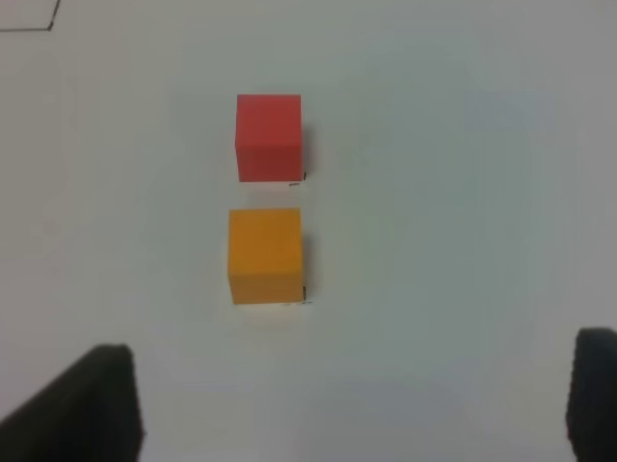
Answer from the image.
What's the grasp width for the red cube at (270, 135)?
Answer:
~4.1 centimetres
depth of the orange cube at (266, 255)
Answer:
~36.4 centimetres
